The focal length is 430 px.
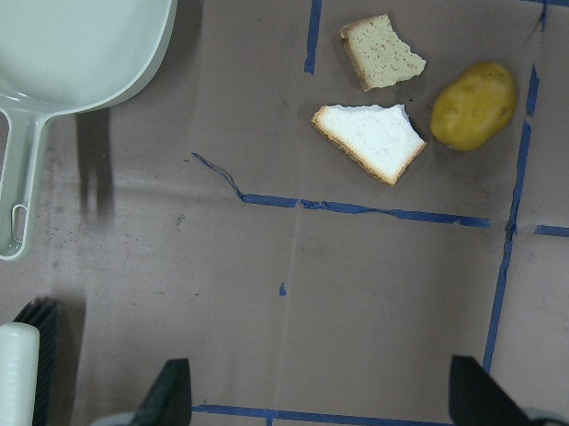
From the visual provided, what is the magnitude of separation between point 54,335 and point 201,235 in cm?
18.8

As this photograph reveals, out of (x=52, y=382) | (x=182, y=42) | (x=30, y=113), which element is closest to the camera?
(x=30, y=113)

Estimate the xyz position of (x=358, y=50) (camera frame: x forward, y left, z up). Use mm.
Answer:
(417, -73, 159)

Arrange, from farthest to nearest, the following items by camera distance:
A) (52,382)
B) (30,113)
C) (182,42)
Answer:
(52,382), (182,42), (30,113)

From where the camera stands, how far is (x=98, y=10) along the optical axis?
42.2 cm

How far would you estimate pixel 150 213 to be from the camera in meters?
0.449

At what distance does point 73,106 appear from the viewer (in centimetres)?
42.1

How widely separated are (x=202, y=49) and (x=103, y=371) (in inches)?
14.17

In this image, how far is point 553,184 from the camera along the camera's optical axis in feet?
1.503

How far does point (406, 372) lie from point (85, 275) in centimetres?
36.7

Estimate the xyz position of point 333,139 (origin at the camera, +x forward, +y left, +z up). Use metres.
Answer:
(0.431, -0.049, 0.075)

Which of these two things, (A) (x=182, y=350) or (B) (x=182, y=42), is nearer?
(B) (x=182, y=42)

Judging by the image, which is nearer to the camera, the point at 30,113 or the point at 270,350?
the point at 30,113

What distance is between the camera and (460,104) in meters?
0.405

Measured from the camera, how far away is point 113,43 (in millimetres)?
426

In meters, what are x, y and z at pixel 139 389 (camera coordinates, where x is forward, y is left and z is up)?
(0.471, 0.160, -0.195)

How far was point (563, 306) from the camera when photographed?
1.555 feet

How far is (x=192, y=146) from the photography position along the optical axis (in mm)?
442

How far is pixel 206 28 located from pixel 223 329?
314 mm

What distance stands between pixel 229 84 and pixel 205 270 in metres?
0.196

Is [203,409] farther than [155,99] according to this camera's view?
Yes

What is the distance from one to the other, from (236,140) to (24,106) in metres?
0.196

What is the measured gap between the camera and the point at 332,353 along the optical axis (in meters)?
0.472
